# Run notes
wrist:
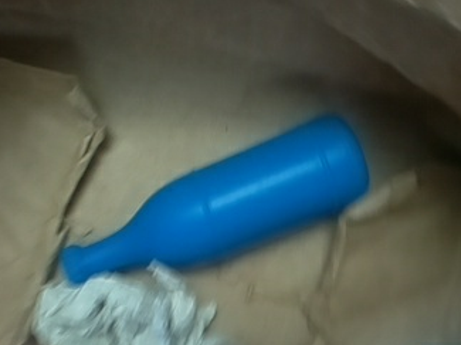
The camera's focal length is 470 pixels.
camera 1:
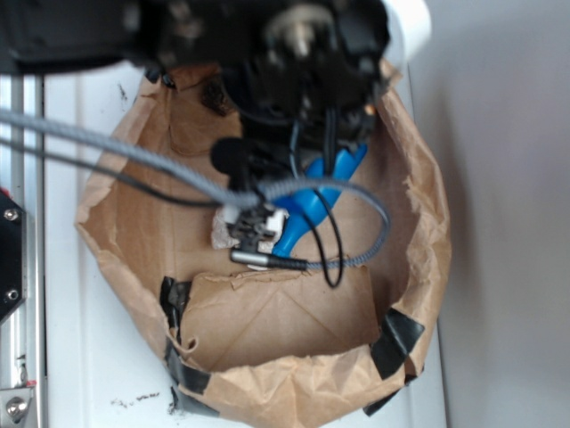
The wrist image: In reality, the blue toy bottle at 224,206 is 3.3 cm wide.
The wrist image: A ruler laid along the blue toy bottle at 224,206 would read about 11.0 cm.
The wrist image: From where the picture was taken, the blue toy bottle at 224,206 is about 15.8 cm away.
